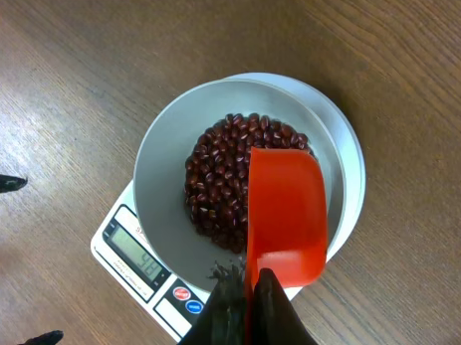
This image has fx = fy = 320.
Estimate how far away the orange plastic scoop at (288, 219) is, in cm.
10.7
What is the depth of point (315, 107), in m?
0.21
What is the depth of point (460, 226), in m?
0.23
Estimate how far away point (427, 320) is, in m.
0.23
